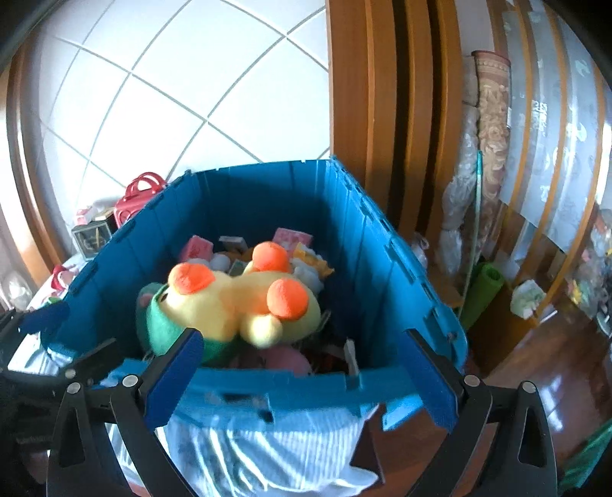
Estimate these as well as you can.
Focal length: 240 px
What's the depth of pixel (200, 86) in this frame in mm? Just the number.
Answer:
605
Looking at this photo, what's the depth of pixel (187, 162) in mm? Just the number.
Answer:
766
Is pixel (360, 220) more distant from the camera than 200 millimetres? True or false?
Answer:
true
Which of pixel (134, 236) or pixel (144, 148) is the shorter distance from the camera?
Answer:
pixel (134, 236)
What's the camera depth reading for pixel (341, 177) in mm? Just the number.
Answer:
443
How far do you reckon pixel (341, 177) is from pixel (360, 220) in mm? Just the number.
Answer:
157
